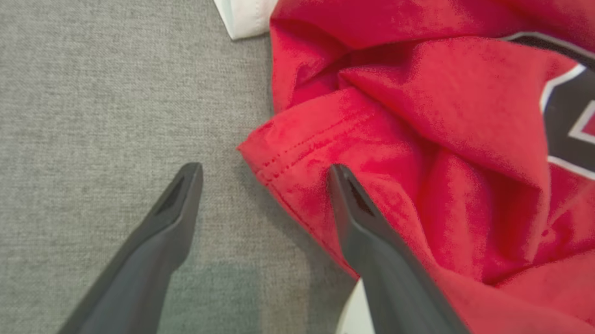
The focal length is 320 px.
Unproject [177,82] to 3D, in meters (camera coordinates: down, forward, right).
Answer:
(-0.037, 0.130, -0.051)

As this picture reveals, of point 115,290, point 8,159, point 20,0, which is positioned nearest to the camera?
point 115,290

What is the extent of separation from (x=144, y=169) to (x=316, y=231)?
67 mm

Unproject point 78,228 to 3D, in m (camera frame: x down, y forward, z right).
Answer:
(0.021, 0.099, -0.074)

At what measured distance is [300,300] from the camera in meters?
0.12

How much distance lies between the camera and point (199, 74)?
0.441ft

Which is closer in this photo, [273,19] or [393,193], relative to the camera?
[393,193]

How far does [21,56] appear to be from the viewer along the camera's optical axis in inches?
4.34

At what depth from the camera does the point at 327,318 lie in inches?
4.73

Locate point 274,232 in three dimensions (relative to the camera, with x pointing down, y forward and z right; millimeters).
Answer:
(25, 123, -9)

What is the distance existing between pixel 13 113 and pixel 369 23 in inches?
5.37

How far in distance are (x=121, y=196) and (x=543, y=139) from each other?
0.483 feet

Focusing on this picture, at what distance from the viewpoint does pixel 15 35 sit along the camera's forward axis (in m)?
0.11

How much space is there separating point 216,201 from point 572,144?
13.6 cm

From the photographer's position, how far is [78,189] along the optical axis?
0.10 meters

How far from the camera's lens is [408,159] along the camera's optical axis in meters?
0.13

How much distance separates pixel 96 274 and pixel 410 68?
5.24 inches

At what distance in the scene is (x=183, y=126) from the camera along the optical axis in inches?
4.87

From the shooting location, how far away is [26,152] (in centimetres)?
10.0

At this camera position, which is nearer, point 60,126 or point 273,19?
point 60,126

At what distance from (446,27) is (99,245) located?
0.14m

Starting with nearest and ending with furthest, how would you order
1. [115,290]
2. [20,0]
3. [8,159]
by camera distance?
[115,290] < [8,159] < [20,0]
